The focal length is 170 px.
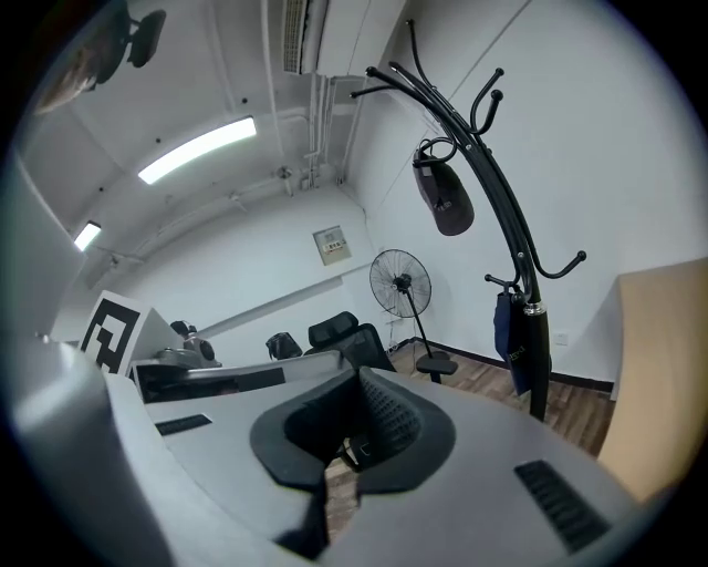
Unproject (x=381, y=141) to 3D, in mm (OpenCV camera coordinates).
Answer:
(284, -1717, 1609)

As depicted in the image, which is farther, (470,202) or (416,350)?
(416,350)

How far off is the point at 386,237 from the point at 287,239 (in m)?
1.53

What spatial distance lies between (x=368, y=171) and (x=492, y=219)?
183.6 cm

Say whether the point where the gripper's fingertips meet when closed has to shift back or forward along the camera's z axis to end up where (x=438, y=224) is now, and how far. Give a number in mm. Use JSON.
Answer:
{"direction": "forward", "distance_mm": 335}

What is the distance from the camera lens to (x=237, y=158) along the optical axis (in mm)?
1591

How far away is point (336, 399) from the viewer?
0.08 m

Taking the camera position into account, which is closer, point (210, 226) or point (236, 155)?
point (236, 155)

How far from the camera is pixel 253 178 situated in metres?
2.03

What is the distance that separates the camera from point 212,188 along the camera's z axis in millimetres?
1795

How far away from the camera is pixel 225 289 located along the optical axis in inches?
84.67

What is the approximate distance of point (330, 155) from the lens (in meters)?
2.15

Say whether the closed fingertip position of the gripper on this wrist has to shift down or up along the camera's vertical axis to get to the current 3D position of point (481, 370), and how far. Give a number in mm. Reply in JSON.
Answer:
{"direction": "down", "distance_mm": 757}

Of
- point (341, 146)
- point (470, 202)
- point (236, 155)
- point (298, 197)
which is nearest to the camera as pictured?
point (470, 202)

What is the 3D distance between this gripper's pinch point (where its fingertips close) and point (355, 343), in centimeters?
100.9

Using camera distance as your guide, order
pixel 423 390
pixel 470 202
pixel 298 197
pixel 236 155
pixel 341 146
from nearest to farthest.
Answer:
pixel 423 390, pixel 470 202, pixel 236 155, pixel 341 146, pixel 298 197

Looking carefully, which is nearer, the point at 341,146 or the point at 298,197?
the point at 341,146

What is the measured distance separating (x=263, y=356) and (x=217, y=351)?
0.77 m

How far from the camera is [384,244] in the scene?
2.54m

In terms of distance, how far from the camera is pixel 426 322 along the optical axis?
7.346 ft

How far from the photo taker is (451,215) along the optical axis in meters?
0.47

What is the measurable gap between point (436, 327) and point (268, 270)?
2.51m

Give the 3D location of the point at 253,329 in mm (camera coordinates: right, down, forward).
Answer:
(-1538, 636, 2247)

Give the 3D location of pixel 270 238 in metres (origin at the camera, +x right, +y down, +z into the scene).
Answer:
(-1.346, -0.751, 2.399)

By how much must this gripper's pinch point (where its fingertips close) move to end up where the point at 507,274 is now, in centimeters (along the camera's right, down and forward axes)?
(109.8, -14.6, 87.5)

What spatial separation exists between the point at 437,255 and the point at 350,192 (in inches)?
79.66

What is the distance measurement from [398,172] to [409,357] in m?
2.44
